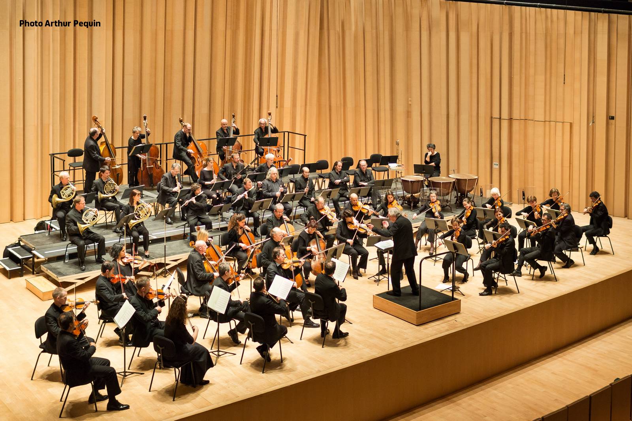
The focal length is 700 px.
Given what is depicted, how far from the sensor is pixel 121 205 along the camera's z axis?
10.1m

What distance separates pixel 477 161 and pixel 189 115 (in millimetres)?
6293

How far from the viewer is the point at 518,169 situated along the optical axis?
15.1 m

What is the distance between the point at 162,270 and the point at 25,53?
15.7ft

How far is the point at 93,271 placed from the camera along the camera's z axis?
29.7ft

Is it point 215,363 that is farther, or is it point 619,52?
point 619,52

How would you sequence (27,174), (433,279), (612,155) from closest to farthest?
(433,279)
(27,174)
(612,155)

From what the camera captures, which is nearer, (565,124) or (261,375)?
(261,375)

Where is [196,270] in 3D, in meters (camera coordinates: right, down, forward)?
(-1.36, 0.68, 7.99)

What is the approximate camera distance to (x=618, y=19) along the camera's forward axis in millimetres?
13883

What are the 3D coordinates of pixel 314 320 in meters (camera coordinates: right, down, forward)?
(-0.02, 1.33, 8.48)

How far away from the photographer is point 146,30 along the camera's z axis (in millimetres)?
12930

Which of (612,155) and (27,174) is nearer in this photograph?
(27,174)

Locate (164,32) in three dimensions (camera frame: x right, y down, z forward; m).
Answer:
(-2.84, -3.33, 13.15)

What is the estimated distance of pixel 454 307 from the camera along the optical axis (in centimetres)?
867

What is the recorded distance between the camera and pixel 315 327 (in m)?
8.23

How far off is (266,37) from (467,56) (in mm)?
4289

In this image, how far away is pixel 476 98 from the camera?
1514 cm

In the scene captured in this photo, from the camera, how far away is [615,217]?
14.2m

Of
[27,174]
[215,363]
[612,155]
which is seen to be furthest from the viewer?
[612,155]

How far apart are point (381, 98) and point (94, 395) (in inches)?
411

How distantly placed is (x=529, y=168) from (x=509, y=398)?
28.1 ft

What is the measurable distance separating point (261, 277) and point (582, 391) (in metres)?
3.69
